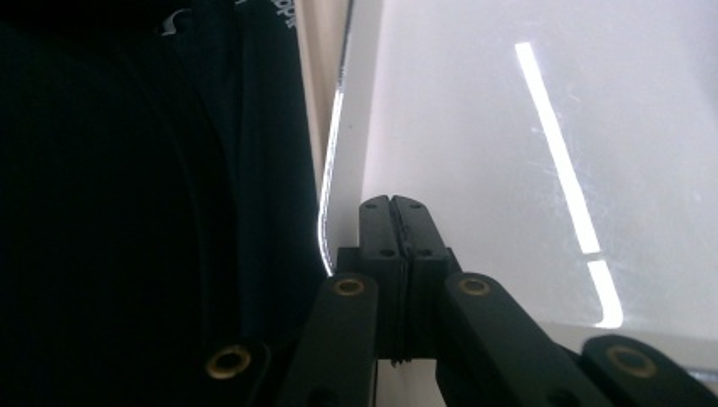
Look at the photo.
depth difference (pixel 48,223 farther than pixel 454,323) - 0.081m
depth difference (the dark mass near 127,211 farther than pixel 642,78) - 0.040m
depth difference (pixel 243,190 farther than pixel 178,353) - 0.026m
distance from the dark mass near 127,211 to pixel 243,190 - 0.053m
camera range to pixel 141,107 - 0.192m
pixel 265,306 depth value - 0.177m
estimated 3D distance, pixel 265,306 to pixel 642,78 - 0.178m
